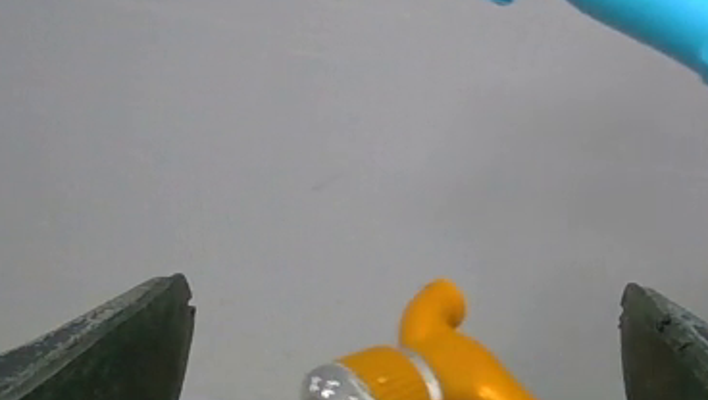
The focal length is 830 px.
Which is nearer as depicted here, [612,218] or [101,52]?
[101,52]

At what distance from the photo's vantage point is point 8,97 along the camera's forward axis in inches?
18.36

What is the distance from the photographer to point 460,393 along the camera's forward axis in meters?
0.268

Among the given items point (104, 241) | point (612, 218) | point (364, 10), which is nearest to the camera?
point (364, 10)

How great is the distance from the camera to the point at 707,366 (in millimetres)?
99

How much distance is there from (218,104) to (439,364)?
23.5 centimetres

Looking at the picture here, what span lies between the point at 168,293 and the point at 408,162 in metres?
0.338

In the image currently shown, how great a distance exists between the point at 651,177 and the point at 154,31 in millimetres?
279

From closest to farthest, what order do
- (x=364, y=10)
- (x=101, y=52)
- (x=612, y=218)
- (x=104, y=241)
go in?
(x=364, y=10), (x=101, y=52), (x=612, y=218), (x=104, y=241)

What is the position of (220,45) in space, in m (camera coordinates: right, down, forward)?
(-0.067, -0.079, 0.434)

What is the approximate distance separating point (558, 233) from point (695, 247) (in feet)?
0.274

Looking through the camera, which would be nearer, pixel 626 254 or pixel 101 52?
pixel 101 52

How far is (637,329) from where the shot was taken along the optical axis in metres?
0.132

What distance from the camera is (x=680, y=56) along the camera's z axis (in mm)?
179

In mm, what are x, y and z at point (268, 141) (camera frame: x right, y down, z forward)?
(-46, -33, 470)

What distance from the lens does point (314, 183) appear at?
48.6 centimetres

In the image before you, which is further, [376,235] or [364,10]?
[376,235]

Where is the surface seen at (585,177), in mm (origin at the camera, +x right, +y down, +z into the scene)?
(133, -13, 462)

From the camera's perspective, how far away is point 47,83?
18.06 inches

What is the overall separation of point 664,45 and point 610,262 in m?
0.340

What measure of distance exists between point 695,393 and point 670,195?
0.388 m

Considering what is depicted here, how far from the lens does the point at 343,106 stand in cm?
45.1

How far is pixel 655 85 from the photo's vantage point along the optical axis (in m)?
0.419
